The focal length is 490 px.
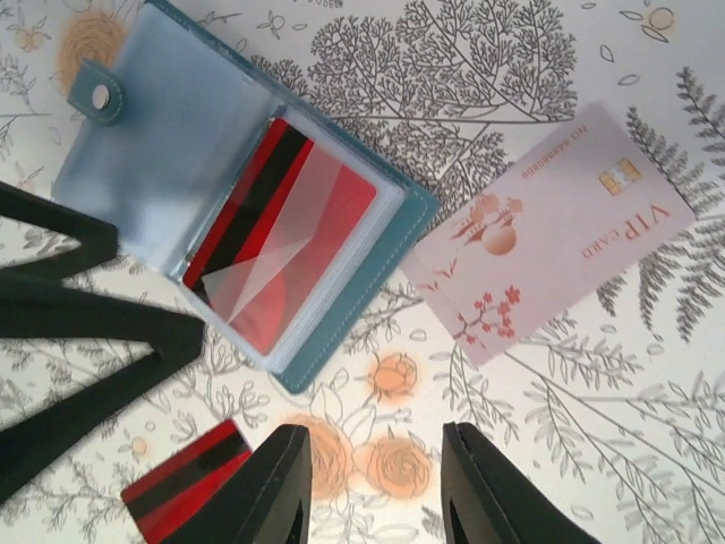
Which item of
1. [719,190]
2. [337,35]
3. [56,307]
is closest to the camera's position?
[56,307]

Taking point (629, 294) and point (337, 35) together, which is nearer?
point (629, 294)

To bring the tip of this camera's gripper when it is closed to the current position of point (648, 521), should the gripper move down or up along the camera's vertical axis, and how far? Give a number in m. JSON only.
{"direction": "down", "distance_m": 0.057}

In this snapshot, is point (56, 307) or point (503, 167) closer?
point (56, 307)

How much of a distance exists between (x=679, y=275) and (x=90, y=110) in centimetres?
24.0

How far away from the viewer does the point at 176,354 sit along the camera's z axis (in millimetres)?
144

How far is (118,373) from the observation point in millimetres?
134

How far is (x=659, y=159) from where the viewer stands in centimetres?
16.7

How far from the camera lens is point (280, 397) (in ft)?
0.725

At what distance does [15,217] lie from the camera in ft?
0.593

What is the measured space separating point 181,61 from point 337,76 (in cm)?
6.3

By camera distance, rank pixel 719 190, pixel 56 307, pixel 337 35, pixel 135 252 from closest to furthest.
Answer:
1. pixel 56 307
2. pixel 719 190
3. pixel 337 35
4. pixel 135 252

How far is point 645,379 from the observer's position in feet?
0.565

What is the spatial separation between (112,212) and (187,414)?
0.102m

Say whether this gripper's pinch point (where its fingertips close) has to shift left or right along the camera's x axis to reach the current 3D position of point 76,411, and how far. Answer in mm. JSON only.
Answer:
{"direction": "left", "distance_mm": 78}

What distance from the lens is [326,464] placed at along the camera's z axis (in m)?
0.216

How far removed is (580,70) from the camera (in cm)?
17.3

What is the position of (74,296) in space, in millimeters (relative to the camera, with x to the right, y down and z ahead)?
(-69, 6, 117)

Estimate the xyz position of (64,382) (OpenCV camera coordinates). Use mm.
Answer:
(-161, 60, 263)

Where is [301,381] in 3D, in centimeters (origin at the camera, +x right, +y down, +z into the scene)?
(-2.6, 4.7, 21.0)

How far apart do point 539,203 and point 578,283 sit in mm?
33

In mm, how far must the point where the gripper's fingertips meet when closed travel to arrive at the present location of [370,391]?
113

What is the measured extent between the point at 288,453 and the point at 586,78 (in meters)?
0.165

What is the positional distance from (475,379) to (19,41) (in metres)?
0.285

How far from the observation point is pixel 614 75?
0.556 ft

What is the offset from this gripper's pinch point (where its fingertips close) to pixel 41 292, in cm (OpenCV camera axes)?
(-7.6, -3.0, 1.5)
